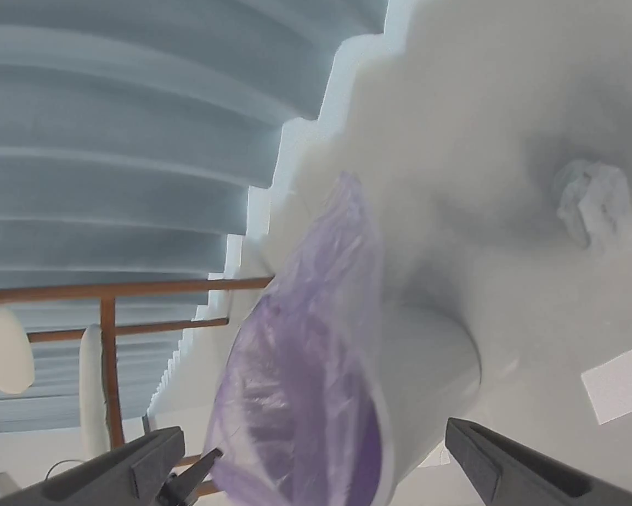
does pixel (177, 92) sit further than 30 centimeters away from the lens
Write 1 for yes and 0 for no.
1
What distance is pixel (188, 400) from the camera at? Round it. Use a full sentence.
The range from the camera to pixel (188, 400) is 133 centimeters.
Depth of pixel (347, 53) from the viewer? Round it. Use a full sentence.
Looking through the camera, pixel (347, 53) is about 55 centimeters away.
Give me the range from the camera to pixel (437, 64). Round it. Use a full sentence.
Pixel (437, 64) lies at roughly 40 centimeters from the camera.
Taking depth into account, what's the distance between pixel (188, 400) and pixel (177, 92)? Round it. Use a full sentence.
As the crow flies, pixel (188, 400) to pixel (177, 92) is 144 centimeters.
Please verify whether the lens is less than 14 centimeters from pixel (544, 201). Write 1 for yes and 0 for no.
0
